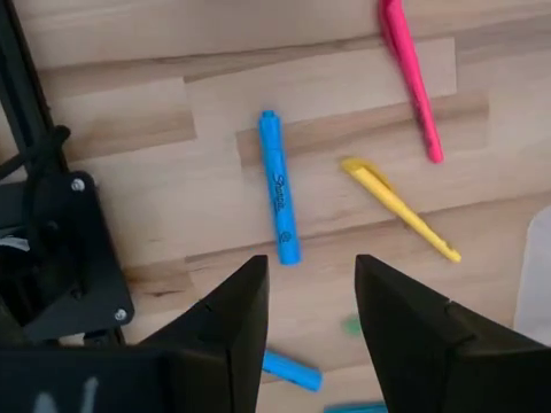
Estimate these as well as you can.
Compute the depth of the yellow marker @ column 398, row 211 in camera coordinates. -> Along the camera's viewing axis, the yellow marker @ column 398, row 211 is 30.2 centimeters out.
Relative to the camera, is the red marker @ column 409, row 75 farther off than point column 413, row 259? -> No
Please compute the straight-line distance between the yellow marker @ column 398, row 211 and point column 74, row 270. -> The estimated distance from point column 74, row 270 to the yellow marker @ column 398, row 211 is 25.4 centimeters.
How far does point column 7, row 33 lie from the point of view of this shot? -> Measured from the camera, point column 7, row 33 is 24.8 centimeters away.
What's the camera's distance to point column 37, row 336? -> Point column 37, row 336 is at a depth of 28.9 centimeters.
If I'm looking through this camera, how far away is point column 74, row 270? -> The range from the camera to point column 74, row 270 is 27.4 centimeters.
